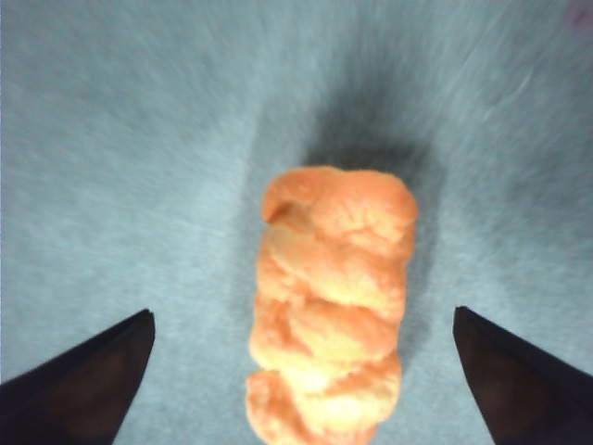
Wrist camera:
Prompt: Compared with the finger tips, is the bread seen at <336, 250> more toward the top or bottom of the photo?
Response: top

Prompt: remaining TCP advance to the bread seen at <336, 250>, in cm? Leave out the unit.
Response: 2.1

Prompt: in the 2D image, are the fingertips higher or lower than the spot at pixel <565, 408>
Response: higher

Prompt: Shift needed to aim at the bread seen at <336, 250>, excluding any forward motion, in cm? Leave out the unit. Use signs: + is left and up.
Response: [-1.0, 1.3]

